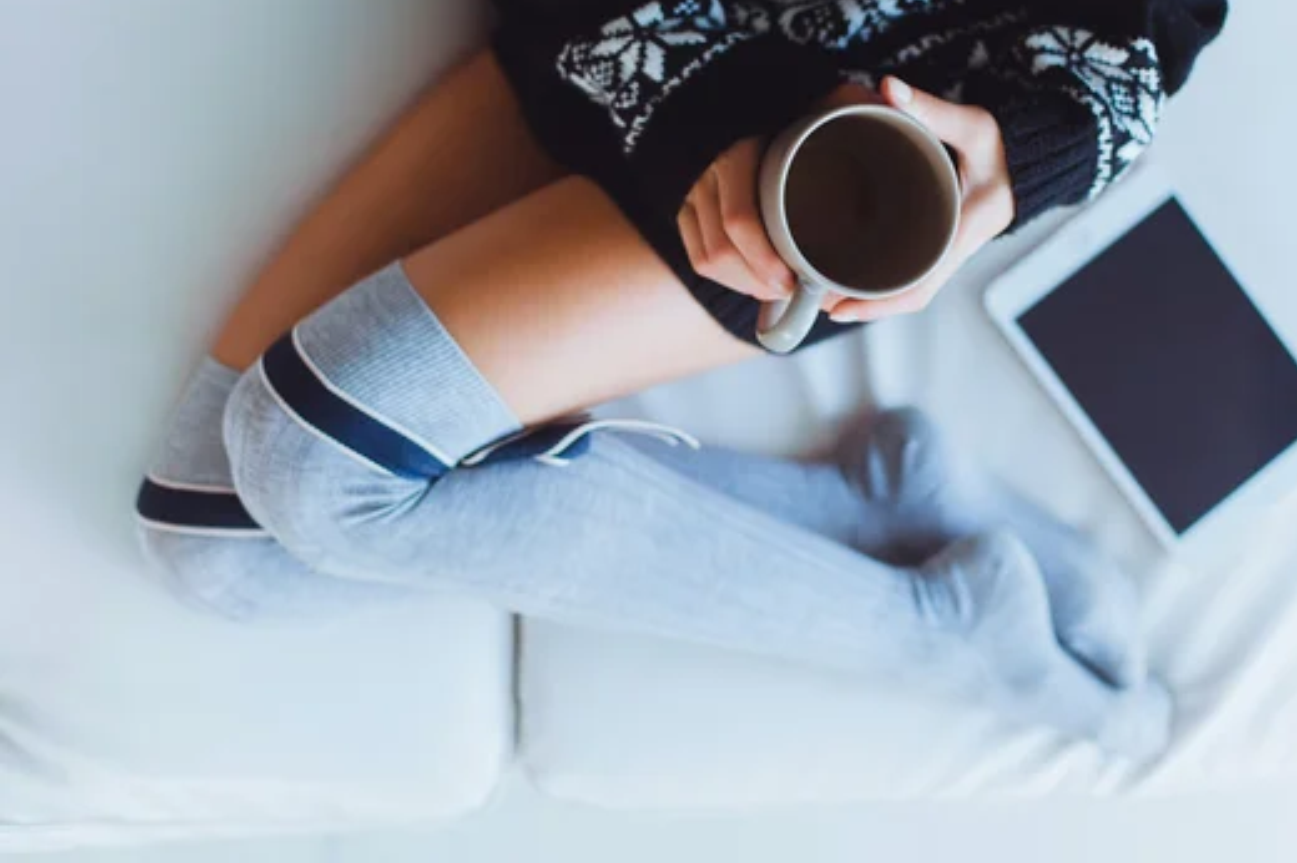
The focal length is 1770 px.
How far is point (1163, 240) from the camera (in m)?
1.067
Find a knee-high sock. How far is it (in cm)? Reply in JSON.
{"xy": [622, 530], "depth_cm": 94.3}
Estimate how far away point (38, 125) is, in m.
0.980
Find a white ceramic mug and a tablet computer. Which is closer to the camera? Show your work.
White ceramic mug: at (854, 210), depth ≈ 75.6 cm
Tablet computer: at (1166, 362), depth ≈ 106.3 cm
Compare the depths: 75.6 < 106.3
Closer to the camera: white ceramic mug
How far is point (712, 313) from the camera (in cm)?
91.1
